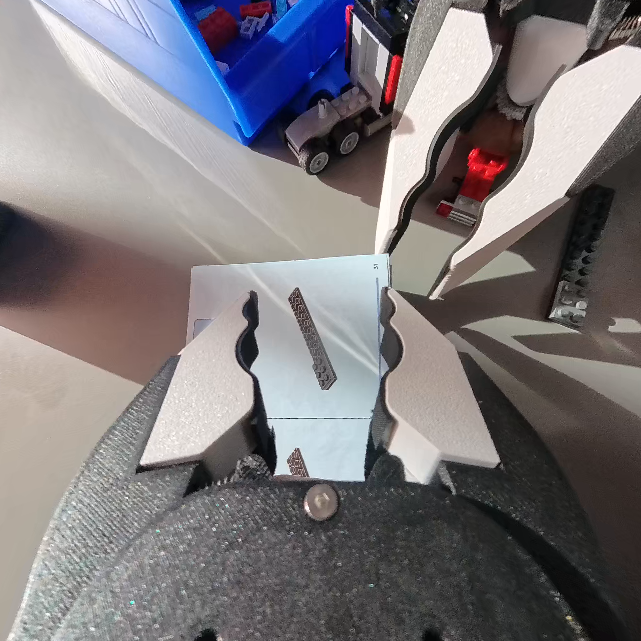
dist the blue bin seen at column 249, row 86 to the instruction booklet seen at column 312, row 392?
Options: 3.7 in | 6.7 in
6.7 in
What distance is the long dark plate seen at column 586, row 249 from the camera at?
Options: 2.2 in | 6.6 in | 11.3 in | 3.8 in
6.6 in
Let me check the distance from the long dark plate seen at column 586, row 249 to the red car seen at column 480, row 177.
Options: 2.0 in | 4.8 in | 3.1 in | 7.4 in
3.1 in
